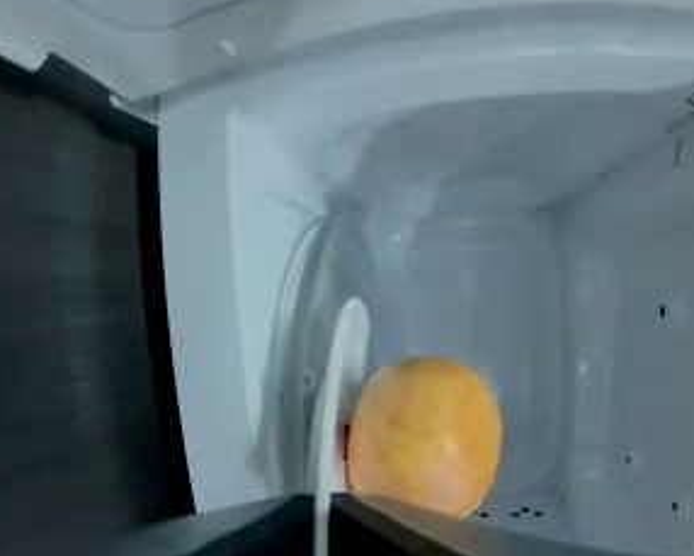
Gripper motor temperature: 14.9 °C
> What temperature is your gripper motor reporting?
14.9 °C
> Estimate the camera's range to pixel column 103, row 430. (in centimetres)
9.7 cm
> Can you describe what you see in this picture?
A rounded orange-yellow object that looks like a fruit sits inside a pale container with smooth walls, next to a thin white item that dark gripper fingers at the bottom edge seem to be holding.
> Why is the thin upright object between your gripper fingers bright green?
It isn't green; it's white.
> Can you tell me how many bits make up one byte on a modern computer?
Eight bits
